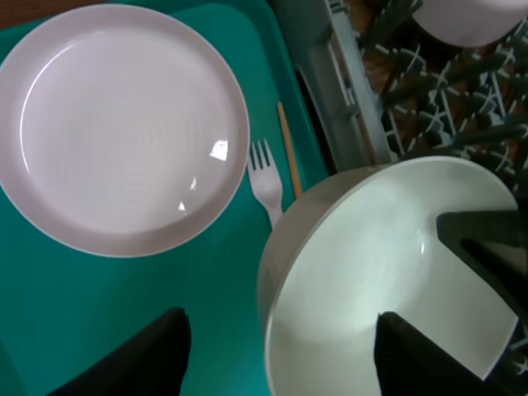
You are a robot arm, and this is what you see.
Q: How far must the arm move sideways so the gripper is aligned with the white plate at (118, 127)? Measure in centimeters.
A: left by 12.9 centimeters
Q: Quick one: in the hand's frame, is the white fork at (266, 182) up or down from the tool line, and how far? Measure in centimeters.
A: down by 4.6 centimeters
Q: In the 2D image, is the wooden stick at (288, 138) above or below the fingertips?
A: above
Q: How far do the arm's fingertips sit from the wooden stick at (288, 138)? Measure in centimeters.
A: 22.2 centimeters
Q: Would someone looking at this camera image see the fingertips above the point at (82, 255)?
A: no
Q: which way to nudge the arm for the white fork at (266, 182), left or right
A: left
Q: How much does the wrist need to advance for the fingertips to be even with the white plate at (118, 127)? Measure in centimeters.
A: 20.2 centimeters
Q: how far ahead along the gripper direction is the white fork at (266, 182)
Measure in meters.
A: 0.203 meters
